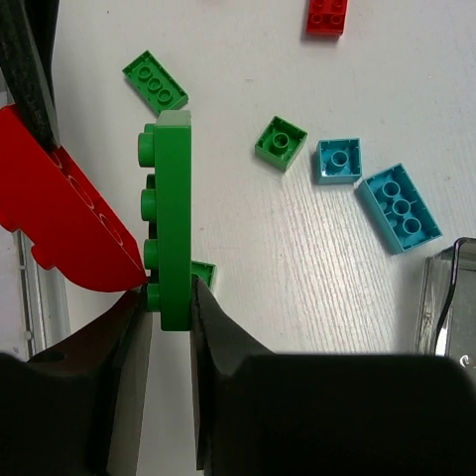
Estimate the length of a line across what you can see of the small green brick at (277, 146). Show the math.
Real size ≈ 3.6 cm
Edge pixels: (268, 161), (292, 124)
Apparent size = √((292 - 268)² + (161 - 124)²) = 44 px
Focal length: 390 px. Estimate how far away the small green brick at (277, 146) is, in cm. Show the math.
Depth = focal length × real size / apparent size = 390 × 3.6 / 44 = 31.9 cm
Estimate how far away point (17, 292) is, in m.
0.360
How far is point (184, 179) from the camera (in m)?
0.103
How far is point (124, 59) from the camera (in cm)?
38.2
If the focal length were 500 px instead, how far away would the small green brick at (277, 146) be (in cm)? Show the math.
Depth = focal length × real size / apparent size = 500 × 3.6 / 44 = 40.9 cm
